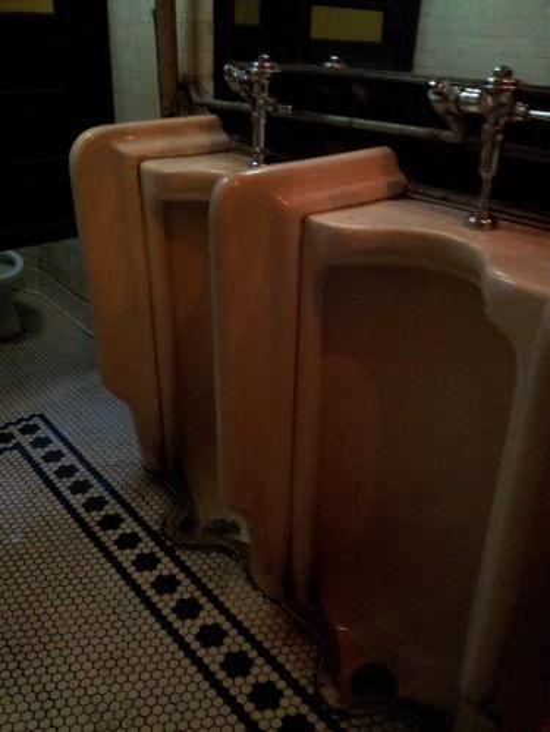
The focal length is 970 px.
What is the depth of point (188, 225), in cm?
227.7
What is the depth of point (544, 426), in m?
1.477
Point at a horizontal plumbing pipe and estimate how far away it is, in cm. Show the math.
Position in the image: (335, 121)
Opposite edges: (194, 100), (461, 141)
Span in the image = sqrt((461 - 194)^2 + (141 - 100)^2) = 270 px
Physical span: about 58.8 cm
Depth = focal length * physical span / span in the image = 970 * 58.8 / 270 = 211.2 cm
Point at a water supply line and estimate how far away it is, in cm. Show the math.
Position in the image: (267, 104)
Opposite edges: (194, 99), (461, 140)
Span in the image = sqrt((461 - 194)^2 + (140 - 99)^2) = 270 px
Physical span: about 58.6 cm
Depth = focal length * physical span / span in the image = 970 * 58.6 / 270 = 210.5 cm
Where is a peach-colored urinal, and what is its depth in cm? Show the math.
Position in the image: (156, 283)
Opposite edges: (141, 122), (197, 521)
Span in the image = sqrt((197 - 141)^2 + (521 - 122)^2) = 403 px
Physical span: about 97.5 cm
Depth = focal length * physical span / span in the image = 970 * 97.5 / 403 = 234.7 cm
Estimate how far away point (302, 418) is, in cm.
197.7
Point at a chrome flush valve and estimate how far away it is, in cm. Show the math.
Position in the image: (490, 132)
Opposite edges: (481, 228), (497, 66)
Span in the image = sqrt((497 - 481)^2 + (228 - 66)^2) = 163 px
Physical span: about 28.5 cm
Depth = focal length * physical span / span in the image = 970 * 28.5 / 163 = 169.6 cm
